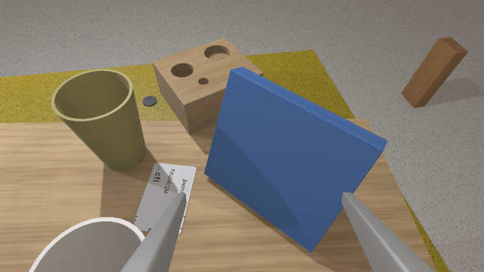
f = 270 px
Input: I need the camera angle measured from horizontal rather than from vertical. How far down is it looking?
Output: 52 deg
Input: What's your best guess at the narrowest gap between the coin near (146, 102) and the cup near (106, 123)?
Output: 62 mm
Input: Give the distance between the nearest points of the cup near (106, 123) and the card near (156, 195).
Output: 16 mm
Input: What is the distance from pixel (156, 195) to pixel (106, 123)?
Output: 105 mm
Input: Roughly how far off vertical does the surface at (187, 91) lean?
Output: 90 deg
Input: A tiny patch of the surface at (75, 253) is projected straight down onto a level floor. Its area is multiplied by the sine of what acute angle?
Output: 6 deg
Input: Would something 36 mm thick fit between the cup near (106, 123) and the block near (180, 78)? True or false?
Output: true
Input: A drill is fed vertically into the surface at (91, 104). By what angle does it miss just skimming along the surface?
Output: 6 deg
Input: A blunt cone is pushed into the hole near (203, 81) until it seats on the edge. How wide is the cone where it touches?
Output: 14 mm
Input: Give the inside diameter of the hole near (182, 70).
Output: 31 mm
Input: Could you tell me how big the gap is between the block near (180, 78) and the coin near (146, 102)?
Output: 11 mm
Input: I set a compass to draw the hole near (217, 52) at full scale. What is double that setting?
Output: 38 mm
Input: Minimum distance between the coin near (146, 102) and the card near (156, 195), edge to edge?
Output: 105 mm
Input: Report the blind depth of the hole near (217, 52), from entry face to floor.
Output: 11 mm
